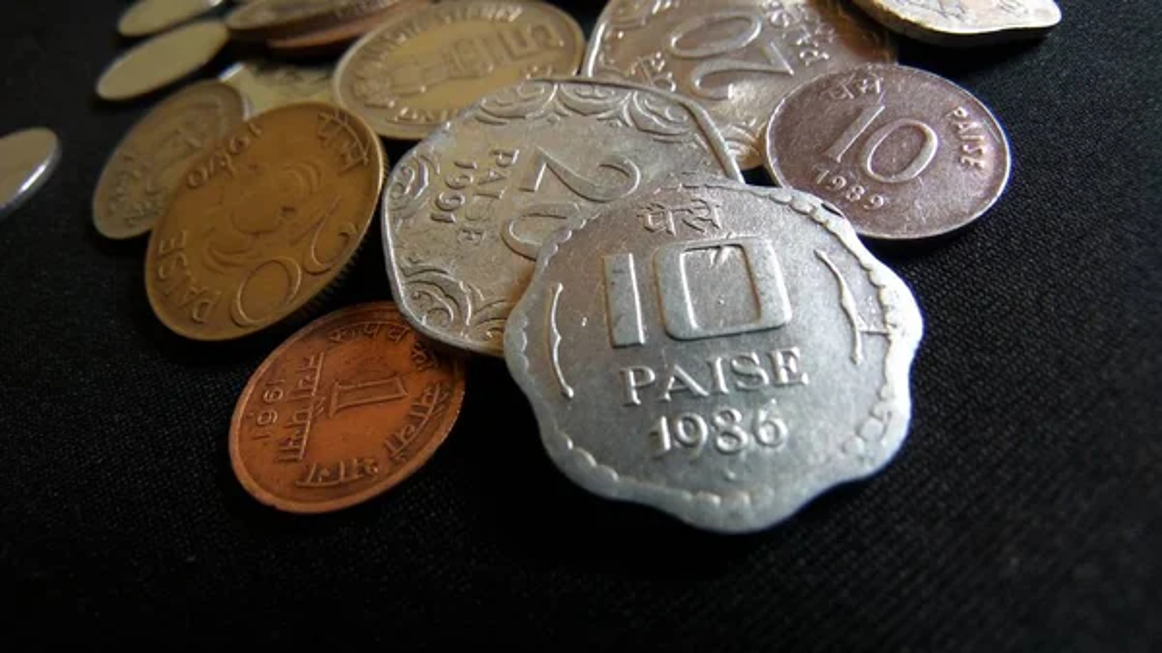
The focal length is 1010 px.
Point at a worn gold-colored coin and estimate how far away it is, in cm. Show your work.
Location: (264, 221)
Edges: (163, 322), (363, 123)
Size in the image = √((363 − 163)² + (322 − 123)²) = 282 px
Physical size ≈ 2.2 cm
Distance = focal length × physical size ÷ size in the image = 1010 × 2.2 ÷ 282 = 7.9 cm
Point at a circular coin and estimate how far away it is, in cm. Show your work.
Location: (715, 353)
Edges: (506, 334), (909, 369)
Size in the image = √((909 − 506)² + (369 − 334)²) = 405 px
Physical size ≈ 2.4 cm
Distance = focal length × physical size ÷ size in the image = 1010 × 2.4 ÷ 405 = 6.0 cm
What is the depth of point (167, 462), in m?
0.07
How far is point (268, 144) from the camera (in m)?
0.08
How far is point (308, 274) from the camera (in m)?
0.07
